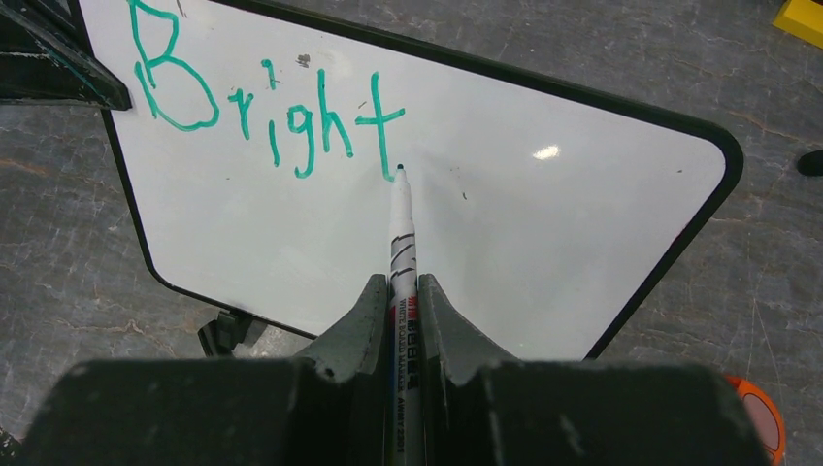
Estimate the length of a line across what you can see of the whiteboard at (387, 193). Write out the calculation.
True span ≈ 30.0 cm
Edges: (106, 120), (667, 267)
Apparent span = √((667 − 106)² + (267 − 120)²) = 580 px
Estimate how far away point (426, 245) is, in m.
0.223
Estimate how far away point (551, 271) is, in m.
0.212
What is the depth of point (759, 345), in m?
0.305
